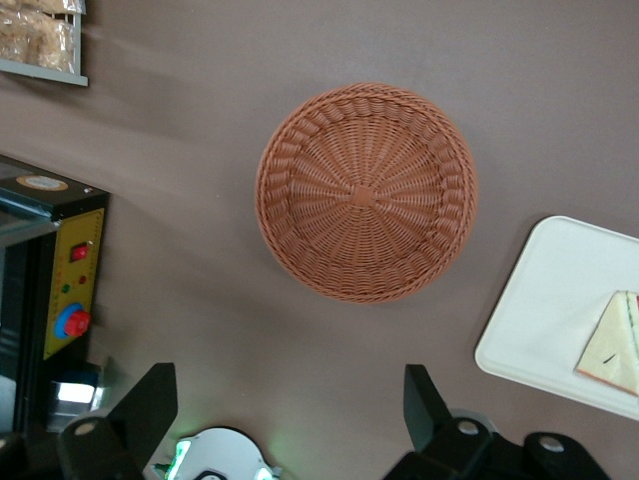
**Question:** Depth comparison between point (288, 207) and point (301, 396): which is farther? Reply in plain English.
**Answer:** Point (301, 396) is further.

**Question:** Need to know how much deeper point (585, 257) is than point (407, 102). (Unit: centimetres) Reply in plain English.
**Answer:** 8.5 centimetres behind.

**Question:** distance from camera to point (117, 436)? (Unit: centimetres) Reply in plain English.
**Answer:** I'd say 10.8 centimetres.

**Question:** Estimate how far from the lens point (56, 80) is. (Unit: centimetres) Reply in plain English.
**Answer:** About 52.3 centimetres from the camera.

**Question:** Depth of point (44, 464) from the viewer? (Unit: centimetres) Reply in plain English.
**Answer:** The depth is 9.8 centimetres.

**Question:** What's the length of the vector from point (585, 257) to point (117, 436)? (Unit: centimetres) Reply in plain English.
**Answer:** 62.6 centimetres

